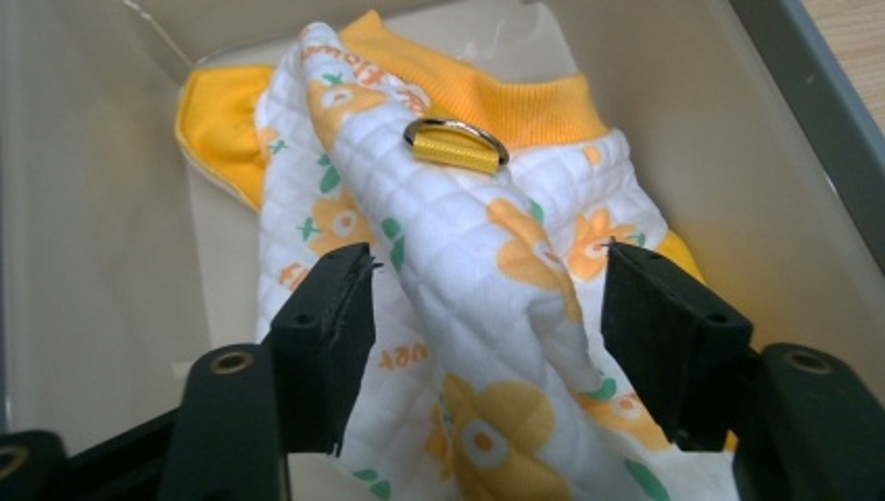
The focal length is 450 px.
Longest visible extent of the yellow clip at <462, 147>? (Unit: inches) No need to be exact. 1 inch
How far is the quilted cloth at <499, 414> from where the picture was taken? (Unit: inches) No need to be exact. 3 inches
Could you estimate how far the yellow clip at <462, 147> is from the camera? (Unit: inches) No need to be exact. 4 inches
